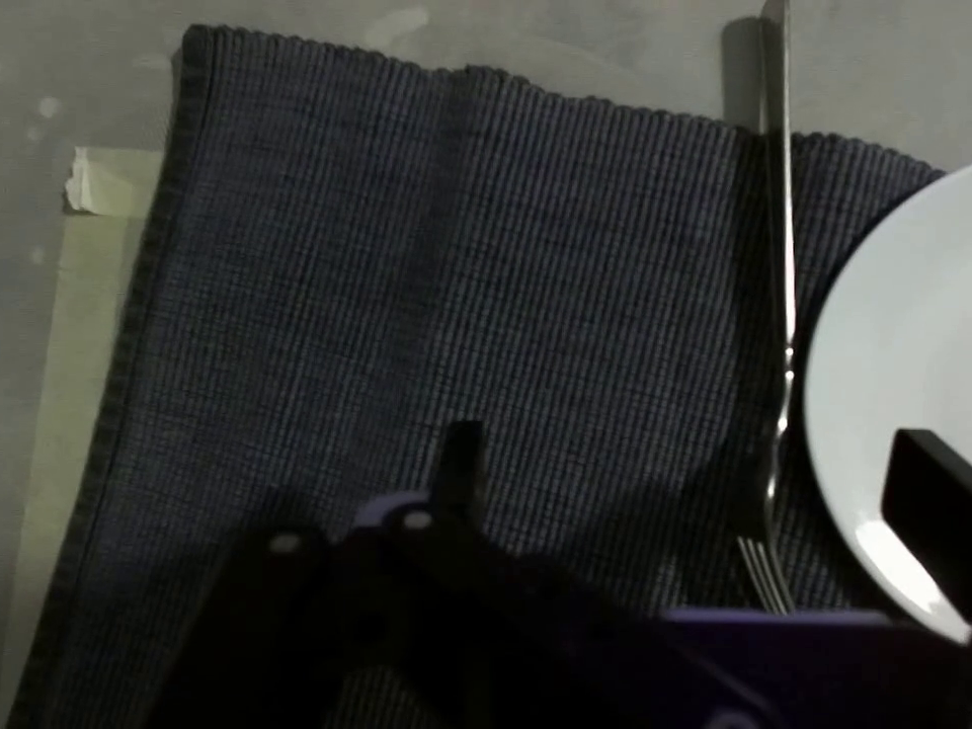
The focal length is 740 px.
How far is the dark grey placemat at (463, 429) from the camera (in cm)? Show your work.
Physical size ~ 20.3 cm
Edge pixels: (110, 375), (744, 473)
Size in pixels = sqrt((744 - 110)**2 + (473 - 375)**2) = 642 px
Distance = focal length * physical size / size in pixels = 740 * 20.3 / 642 = 23.4 cm
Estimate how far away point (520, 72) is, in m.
0.235
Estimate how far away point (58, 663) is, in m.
0.241
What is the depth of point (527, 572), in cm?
9.4
